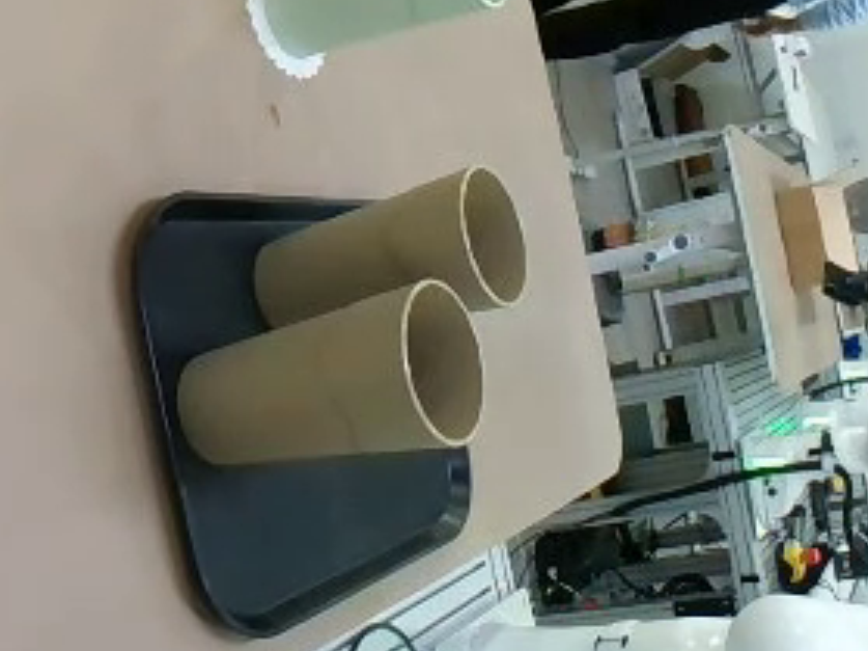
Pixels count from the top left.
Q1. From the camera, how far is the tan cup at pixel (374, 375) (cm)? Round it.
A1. 55 centimetres.

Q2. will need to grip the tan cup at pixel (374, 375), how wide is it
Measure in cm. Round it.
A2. 7 centimetres.

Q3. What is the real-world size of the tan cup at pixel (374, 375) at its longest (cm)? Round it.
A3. 17 centimetres.

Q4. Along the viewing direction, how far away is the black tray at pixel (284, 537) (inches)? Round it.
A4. 27 inches.

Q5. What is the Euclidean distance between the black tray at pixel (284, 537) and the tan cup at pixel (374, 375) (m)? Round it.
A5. 0.18 metres.

